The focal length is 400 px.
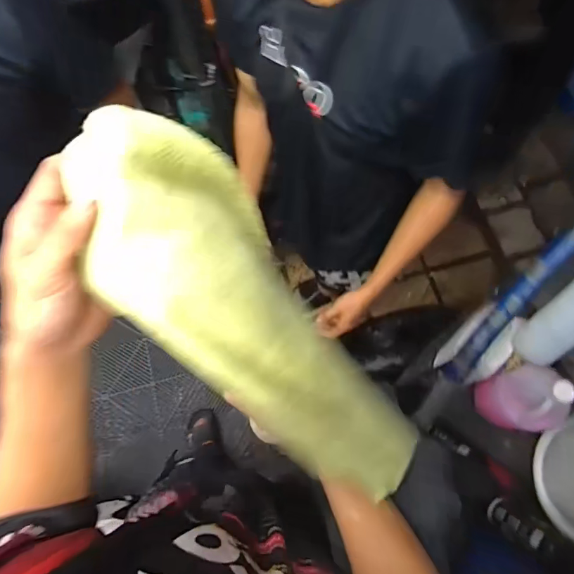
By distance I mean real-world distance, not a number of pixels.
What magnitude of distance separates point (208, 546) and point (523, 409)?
2.385 ft

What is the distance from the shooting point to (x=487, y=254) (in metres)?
1.653

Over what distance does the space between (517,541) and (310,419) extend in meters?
0.801

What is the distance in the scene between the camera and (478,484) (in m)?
1.018

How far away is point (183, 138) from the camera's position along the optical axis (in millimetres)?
297

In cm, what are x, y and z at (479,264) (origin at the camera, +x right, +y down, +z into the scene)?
(80.3, -9.2, 166.6)

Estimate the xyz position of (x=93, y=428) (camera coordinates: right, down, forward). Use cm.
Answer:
(-77.0, 56.2, 159.3)

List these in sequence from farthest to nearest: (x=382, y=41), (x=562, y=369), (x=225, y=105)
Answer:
(x=225, y=105), (x=562, y=369), (x=382, y=41)

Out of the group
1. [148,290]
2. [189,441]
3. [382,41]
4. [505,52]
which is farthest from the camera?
[189,441]

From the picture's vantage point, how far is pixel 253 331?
315mm

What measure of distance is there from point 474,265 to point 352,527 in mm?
1472

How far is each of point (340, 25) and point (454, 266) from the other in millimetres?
1431

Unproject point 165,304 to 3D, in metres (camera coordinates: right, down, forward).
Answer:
(-0.083, 0.012, 0.274)

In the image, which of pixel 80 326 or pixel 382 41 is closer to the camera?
pixel 80 326

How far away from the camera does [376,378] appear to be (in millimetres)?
1455

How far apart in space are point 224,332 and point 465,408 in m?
1.023

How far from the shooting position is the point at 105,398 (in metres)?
1.632

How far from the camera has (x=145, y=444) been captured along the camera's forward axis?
5.210 feet

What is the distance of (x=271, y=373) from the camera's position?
32.6 centimetres

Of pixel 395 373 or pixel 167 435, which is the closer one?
pixel 395 373

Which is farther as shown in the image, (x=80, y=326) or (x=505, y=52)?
(x=505, y=52)

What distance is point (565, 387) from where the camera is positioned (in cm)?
75.7

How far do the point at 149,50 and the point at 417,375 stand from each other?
4.175 ft
